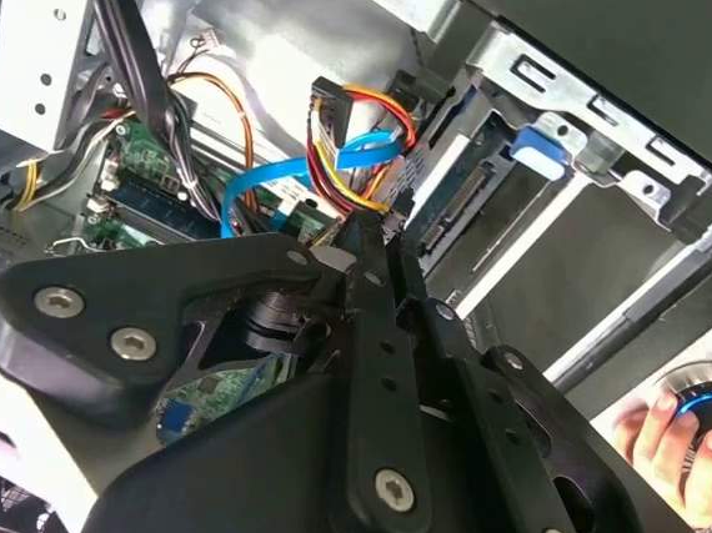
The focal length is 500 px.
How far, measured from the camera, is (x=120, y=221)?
1.087 ft

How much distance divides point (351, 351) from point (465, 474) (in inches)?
1.08

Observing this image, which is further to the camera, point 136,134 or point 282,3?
point 136,134

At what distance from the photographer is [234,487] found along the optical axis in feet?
0.197

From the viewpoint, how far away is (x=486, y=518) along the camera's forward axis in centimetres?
7.2

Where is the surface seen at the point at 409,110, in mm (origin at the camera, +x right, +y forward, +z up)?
(27, 258, 81)

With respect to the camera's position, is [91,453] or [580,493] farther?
[580,493]

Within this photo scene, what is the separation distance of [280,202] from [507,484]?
0.233m

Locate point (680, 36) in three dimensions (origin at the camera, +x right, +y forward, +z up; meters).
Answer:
(0.079, 0.123, 0.056)

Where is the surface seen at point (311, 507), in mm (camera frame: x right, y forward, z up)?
(-6, 62, -31)

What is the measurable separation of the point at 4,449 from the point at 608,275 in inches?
8.44

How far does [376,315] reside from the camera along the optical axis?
105 mm

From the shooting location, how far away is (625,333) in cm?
17.4

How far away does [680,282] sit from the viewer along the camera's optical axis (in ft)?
0.536

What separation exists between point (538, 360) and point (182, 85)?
25.2cm

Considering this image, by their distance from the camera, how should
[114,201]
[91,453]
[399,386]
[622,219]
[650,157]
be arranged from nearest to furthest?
[91,453] < [399,386] < [650,157] < [622,219] < [114,201]

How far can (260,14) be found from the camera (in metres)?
0.279

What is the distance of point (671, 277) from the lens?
6.46 inches

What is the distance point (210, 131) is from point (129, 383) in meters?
0.274

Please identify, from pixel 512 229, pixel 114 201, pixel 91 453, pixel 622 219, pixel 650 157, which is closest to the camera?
pixel 91 453

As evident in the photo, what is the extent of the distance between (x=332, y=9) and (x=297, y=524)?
0.279 m

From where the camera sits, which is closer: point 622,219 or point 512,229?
point 512,229

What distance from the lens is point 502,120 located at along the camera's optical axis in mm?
163
